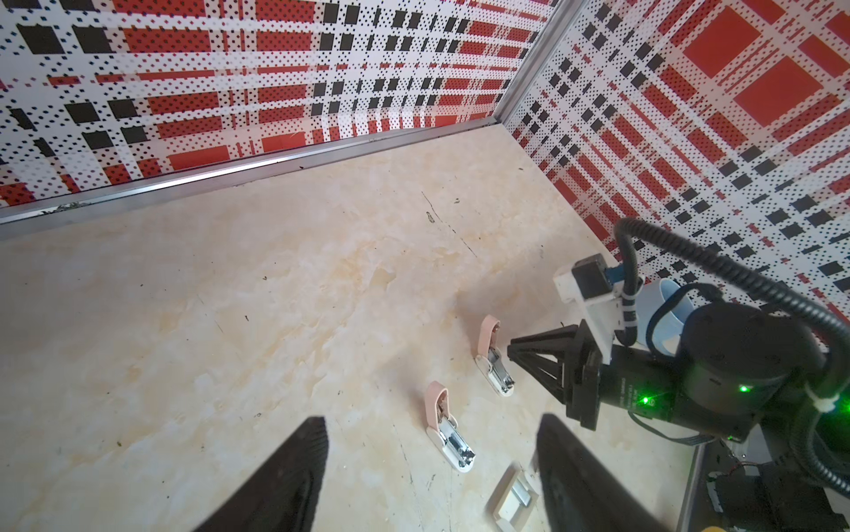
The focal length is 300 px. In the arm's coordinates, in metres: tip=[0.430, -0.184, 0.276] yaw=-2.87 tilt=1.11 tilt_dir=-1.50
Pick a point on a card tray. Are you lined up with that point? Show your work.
Card tray: pixel (501, 497)
Where the gripper would land if lowered straight down: (330, 470)
Error right in the image ≈ 0.198 m
Error up in the image ≈ -0.024 m
Image right, in the arm's axes = (cos(yaw), sin(yaw)) = (cos(-2.87), sin(-2.87)) = (-0.963, -0.268)
Image up, in the arm's axes = (-sin(yaw), cos(yaw)) = (0.268, -0.963)
Move = error right × image right + error up × image up = 0.198 × (-0.963, -0.268) + (-0.024) × (0.268, -0.963) = (-0.197, -0.030) m
New position = tip + move = (0.430, -0.184) + (-0.197, -0.030) = (0.233, -0.214) m
Length of the move = √((-0.197)² + (-0.030)²) = 0.199 m
Lined up (within 0.02 m)? 0.199 ≥ 0.02, so no
